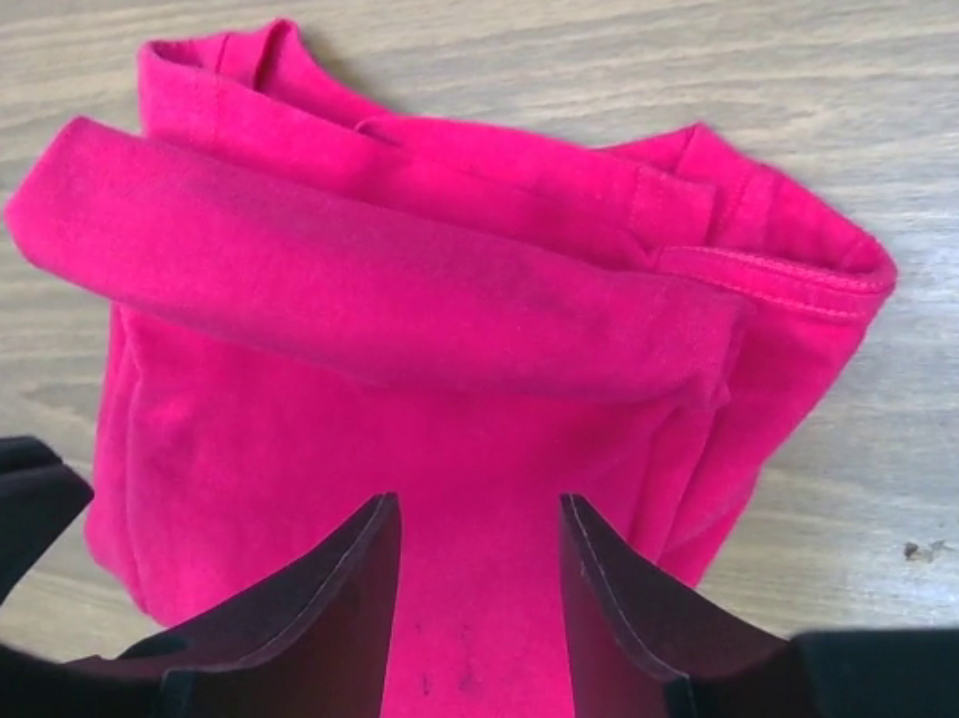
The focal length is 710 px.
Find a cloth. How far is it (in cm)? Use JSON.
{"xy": [477, 321], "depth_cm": 17.1}
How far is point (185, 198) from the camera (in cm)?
18.6
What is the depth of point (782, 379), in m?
0.182
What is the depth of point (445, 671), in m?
0.217
